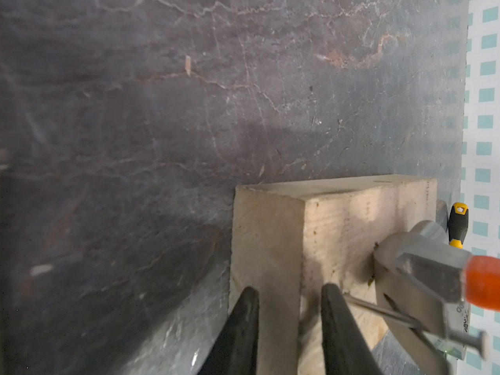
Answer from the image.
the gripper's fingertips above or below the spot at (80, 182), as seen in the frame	Below.
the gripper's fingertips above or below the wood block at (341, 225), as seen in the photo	Below.
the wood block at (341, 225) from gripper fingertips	1.3 in.
